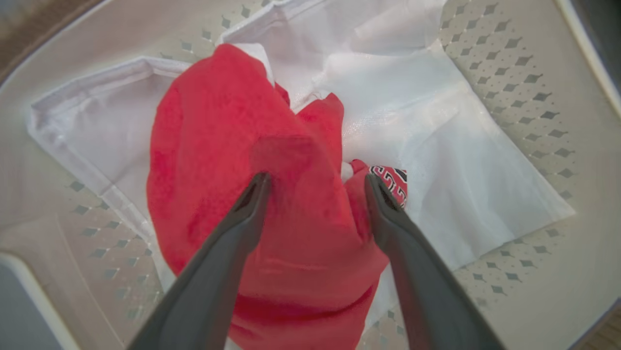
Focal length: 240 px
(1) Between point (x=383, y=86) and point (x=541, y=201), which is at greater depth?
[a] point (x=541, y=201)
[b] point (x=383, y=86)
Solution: b
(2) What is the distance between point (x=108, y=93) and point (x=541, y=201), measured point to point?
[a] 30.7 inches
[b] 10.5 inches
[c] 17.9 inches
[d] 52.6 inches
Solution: b
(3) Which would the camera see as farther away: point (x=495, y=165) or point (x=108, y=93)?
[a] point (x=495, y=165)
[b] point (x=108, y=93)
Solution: a
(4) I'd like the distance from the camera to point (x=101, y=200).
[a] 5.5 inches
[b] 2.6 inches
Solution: a
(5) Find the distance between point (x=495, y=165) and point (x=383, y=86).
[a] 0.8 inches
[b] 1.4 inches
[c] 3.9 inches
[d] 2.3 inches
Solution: c
